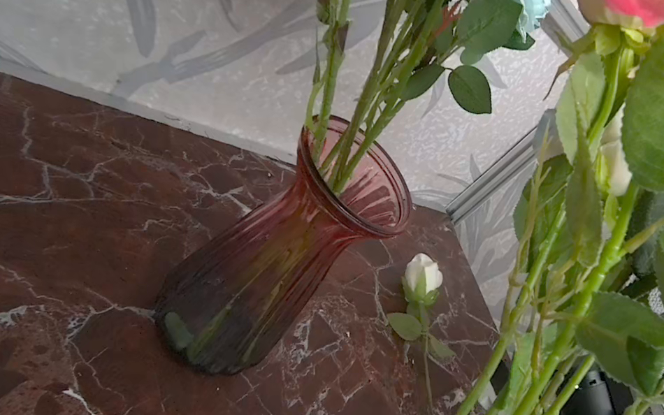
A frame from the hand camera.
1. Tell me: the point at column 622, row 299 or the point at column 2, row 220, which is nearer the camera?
The closer one is the point at column 622, row 299.
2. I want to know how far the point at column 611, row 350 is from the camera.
Roughly 141 millimeters.
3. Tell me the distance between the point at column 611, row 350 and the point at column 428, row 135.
Best guess: 664 millimeters.
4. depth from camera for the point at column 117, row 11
About 528 millimeters.
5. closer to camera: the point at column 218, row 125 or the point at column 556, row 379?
The point at column 556, row 379, by the look of it.
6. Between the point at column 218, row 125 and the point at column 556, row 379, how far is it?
approx 553 millimeters
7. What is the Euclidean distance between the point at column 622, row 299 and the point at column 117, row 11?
Straight line: 528 millimeters.
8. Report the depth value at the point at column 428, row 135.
It's 782 millimeters away.
